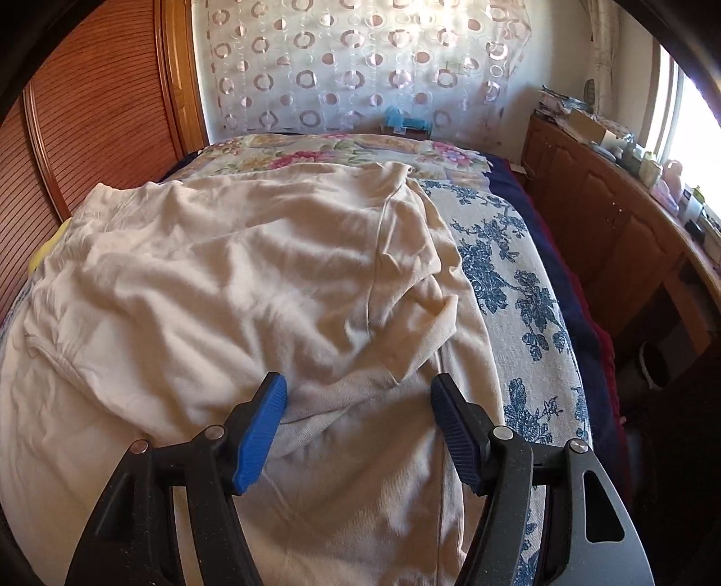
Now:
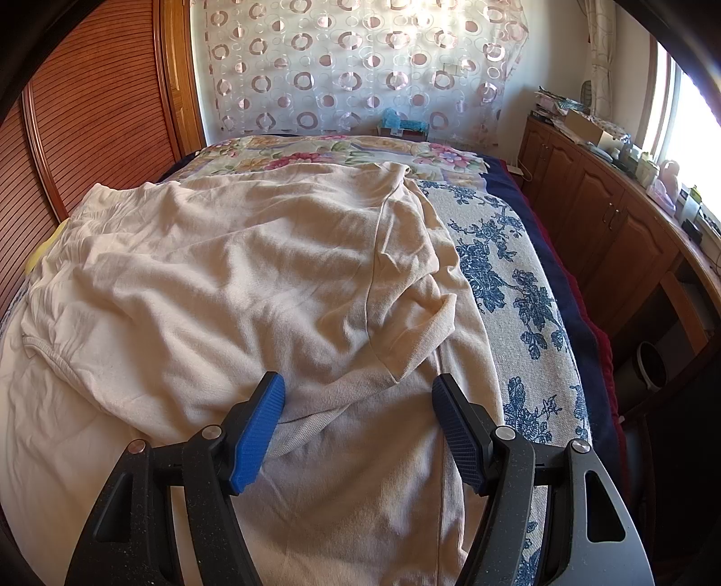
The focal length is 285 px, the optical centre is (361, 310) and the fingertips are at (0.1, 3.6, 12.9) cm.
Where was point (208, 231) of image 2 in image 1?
[210, 231]
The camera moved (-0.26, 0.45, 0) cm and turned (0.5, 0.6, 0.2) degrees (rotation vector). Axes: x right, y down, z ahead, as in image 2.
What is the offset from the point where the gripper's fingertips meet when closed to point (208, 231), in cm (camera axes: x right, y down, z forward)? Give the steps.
In image 1: (210, 231)
Lens distortion: too large to triangulate
Depth by eye ≈ 22.4 cm
Right of the camera ≈ -13.8 cm
Down from the camera ≈ -7.2 cm
From the fingertips = (right, down, depth) - fingertips = (-13.8, -7.2, 22.4) - (0.1, 3.6, 12.9) = (-13.9, -10.8, 9.5) cm
Would closing now pinch that exact spot? no
